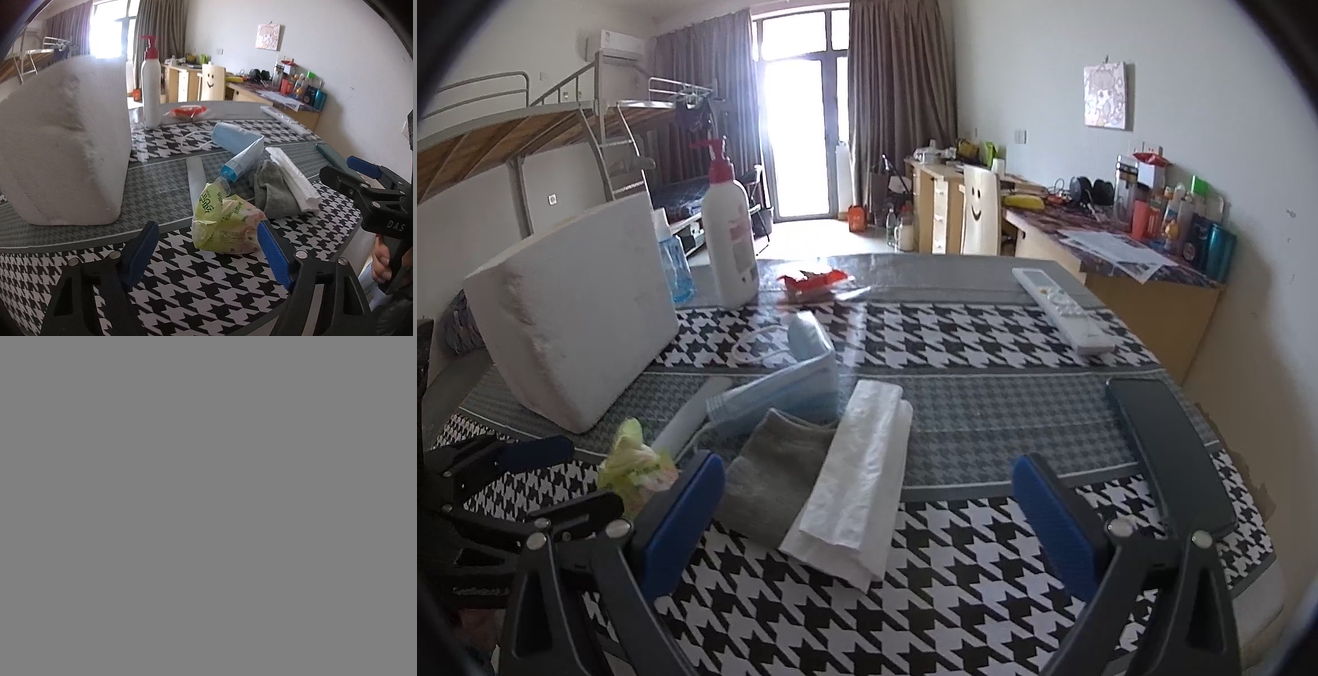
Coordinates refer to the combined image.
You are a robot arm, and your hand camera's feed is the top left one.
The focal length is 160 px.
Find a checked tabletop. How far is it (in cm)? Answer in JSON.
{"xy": [181, 290], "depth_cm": 11.3}
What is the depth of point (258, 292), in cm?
11.5
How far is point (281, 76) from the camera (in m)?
0.924
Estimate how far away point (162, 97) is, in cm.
240.4
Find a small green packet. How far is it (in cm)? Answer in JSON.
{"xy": [224, 225], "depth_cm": 13.3}
